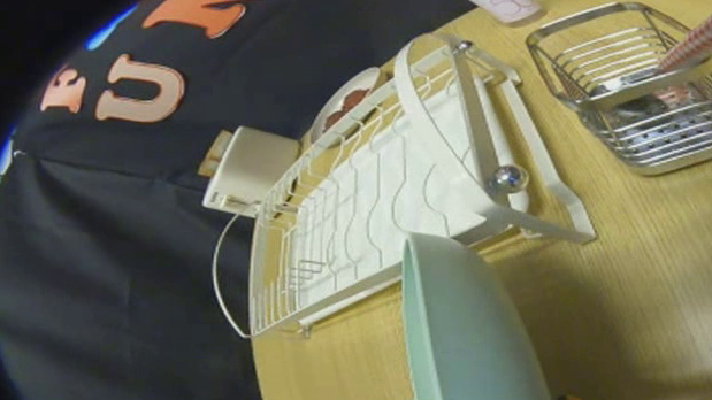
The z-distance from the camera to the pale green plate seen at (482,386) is 3.0 inches.
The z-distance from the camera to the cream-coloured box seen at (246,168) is 27.2 inches.
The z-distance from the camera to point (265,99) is 32.2 inches.
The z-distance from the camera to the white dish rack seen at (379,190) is 17.5 inches.
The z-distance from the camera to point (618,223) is 7.7 inches.
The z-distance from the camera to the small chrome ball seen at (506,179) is 6.5 inches.
